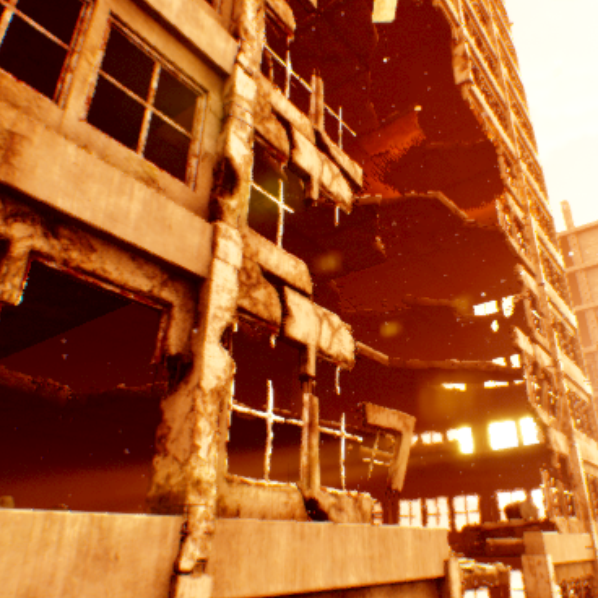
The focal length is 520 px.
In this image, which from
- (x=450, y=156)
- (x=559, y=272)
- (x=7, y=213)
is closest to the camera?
(x=7, y=213)

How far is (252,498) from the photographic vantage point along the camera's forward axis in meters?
5.49

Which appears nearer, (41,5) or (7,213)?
(7,213)

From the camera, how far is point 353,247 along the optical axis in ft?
55.4

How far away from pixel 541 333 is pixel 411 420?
26.0 feet

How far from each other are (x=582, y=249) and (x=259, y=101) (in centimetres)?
3566

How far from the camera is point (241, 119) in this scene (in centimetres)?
680

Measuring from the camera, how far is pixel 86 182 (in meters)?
4.89

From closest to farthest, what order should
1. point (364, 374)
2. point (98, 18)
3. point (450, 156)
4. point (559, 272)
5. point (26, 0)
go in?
point (98, 18) → point (26, 0) → point (364, 374) → point (450, 156) → point (559, 272)

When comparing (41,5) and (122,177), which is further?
(41,5)

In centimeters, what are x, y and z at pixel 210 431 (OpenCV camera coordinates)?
(-80, 126, 507)

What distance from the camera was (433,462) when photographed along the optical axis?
1871 cm

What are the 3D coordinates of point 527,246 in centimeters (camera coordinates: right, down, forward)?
(883, -203, 1904)

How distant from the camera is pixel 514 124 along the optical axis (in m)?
23.0

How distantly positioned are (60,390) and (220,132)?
7125mm

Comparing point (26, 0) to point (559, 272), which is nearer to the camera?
point (26, 0)

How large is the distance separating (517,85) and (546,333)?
55.8 ft

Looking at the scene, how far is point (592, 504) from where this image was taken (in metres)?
16.5

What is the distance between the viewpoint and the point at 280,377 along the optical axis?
19.9m

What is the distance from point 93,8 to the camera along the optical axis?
574 cm

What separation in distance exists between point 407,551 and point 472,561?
12.5 ft

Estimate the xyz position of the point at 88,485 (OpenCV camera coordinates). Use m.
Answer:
(-7.30, 6.61, 19.54)

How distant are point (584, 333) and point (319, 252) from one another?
99.2 feet
